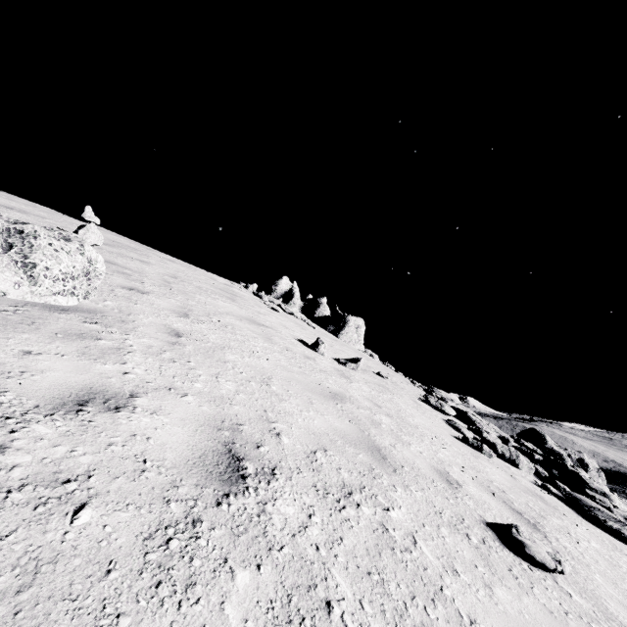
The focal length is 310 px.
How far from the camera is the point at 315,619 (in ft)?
4.55

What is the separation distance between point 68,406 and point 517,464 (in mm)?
8954

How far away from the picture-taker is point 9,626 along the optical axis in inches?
36.9

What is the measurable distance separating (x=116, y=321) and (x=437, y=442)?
575 cm

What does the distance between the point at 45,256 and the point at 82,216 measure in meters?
11.4

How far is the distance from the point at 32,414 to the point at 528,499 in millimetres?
6665

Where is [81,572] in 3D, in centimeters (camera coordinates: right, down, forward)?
(-86, 96, 116)

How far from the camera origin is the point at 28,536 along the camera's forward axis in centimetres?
120

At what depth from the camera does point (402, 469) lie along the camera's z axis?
365 cm

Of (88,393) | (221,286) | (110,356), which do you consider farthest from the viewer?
(221,286)

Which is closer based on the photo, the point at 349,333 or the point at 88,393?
the point at 88,393

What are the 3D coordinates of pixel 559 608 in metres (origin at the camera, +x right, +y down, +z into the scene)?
(1.87, 2.24, 2.38)

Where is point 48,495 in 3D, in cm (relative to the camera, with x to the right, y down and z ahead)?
(-118, 81, 139)

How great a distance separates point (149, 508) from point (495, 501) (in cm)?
447

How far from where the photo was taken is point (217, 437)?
2.48m

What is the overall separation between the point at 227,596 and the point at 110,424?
4.28 feet

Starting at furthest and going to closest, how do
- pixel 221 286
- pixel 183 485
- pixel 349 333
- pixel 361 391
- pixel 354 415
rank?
pixel 349 333
pixel 221 286
pixel 361 391
pixel 354 415
pixel 183 485

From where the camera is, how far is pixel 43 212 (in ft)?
31.7

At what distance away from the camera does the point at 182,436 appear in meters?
2.28

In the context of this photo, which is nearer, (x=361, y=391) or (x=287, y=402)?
(x=287, y=402)

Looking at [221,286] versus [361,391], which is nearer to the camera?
[361,391]

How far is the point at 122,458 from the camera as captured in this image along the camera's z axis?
1.81 m

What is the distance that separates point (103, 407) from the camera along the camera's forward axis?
2.20 meters
